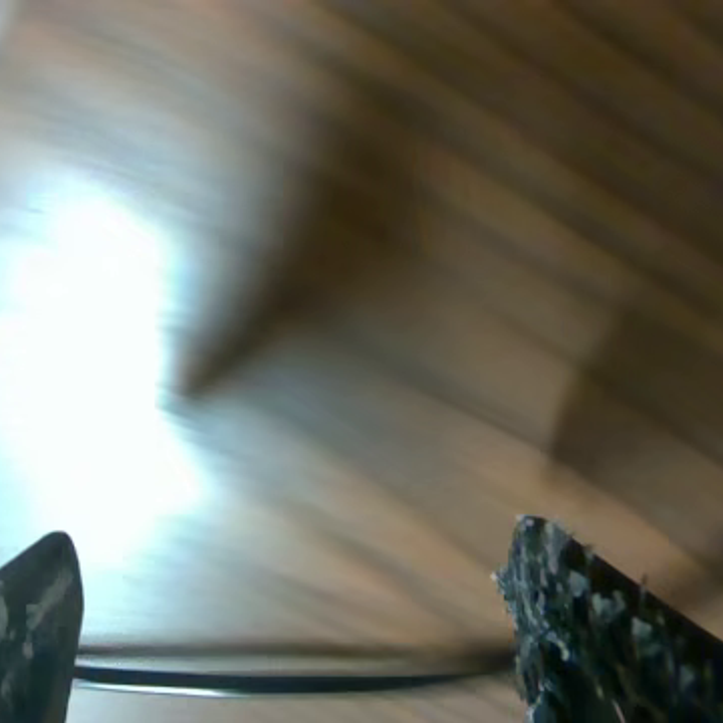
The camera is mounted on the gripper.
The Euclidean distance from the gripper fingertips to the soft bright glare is 5.4cm.
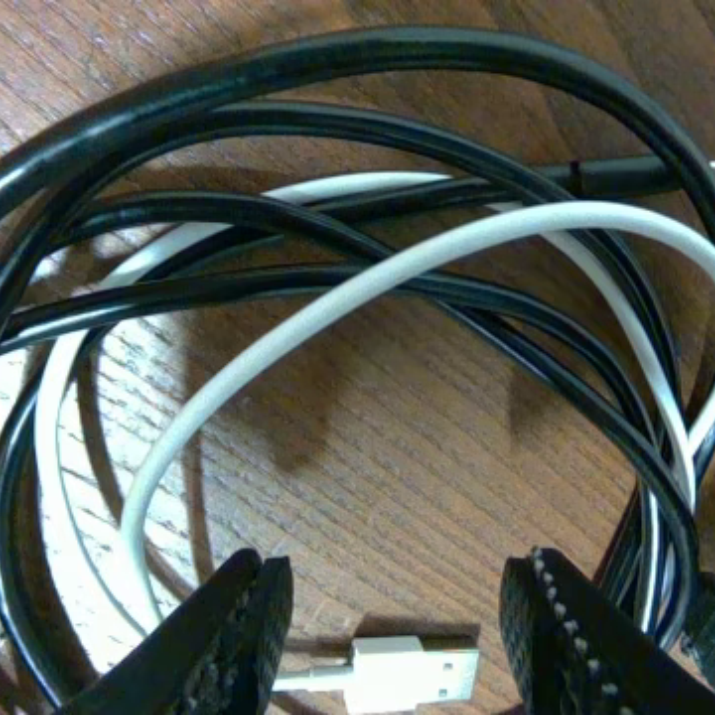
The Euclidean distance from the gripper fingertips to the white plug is 4.6cm.
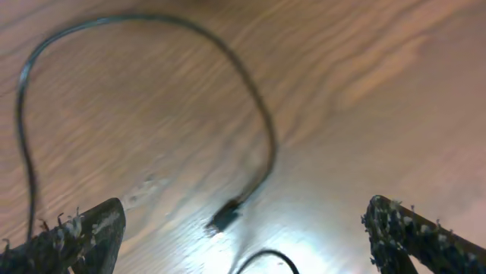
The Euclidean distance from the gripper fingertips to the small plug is 16.9cm.
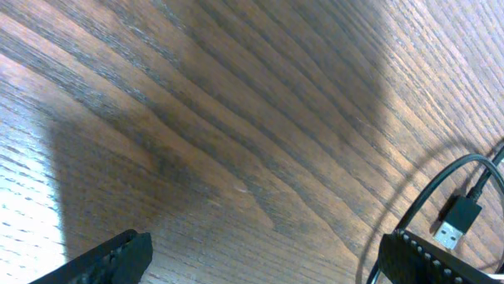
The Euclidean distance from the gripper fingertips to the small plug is 14.9cm.
